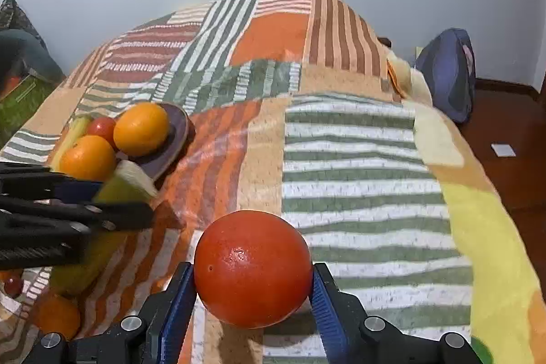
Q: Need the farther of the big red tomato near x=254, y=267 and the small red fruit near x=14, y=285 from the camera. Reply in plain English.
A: Checking the big red tomato near x=254, y=267 against the small red fruit near x=14, y=285, the farther from the camera turns out to be the small red fruit.
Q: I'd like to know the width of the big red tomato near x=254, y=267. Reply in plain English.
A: The big red tomato near x=254, y=267 is roughly 47 millimetres across.
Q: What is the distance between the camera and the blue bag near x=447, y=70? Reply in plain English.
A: The depth of the blue bag near x=447, y=70 is 892 millimetres.
